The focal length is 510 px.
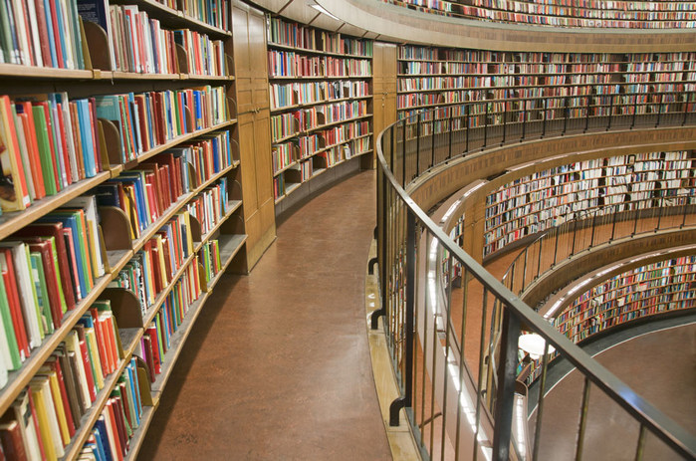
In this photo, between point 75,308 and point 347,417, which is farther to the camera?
point 347,417

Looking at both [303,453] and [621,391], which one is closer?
[621,391]

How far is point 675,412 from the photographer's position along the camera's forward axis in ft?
20.8

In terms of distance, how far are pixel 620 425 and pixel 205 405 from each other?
589cm

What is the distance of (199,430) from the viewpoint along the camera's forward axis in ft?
7.02

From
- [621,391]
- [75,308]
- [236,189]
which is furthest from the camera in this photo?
[236,189]

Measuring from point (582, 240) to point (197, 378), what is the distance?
8385 mm

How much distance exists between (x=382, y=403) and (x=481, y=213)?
18.4 ft

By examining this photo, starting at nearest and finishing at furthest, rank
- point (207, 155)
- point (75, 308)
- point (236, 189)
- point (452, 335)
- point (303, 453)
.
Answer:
point (75, 308)
point (303, 453)
point (452, 335)
point (207, 155)
point (236, 189)

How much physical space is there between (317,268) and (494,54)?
821 cm

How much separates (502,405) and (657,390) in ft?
23.4

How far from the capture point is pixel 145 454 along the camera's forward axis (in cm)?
202

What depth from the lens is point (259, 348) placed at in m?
2.78

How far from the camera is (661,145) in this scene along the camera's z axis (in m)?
9.73

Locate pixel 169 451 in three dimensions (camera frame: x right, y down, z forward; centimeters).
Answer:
(-71, 88, 203)

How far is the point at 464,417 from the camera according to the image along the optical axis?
2473 mm

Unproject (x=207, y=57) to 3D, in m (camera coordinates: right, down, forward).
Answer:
(-0.85, -1.05, 3.09)

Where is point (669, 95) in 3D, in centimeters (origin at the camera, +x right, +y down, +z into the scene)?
(716, -301, 1135)

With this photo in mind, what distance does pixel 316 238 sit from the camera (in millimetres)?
4648

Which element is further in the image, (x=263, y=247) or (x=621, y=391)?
(x=263, y=247)

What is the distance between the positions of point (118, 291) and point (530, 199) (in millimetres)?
8786

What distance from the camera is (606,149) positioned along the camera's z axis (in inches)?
364

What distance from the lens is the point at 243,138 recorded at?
3.79 meters
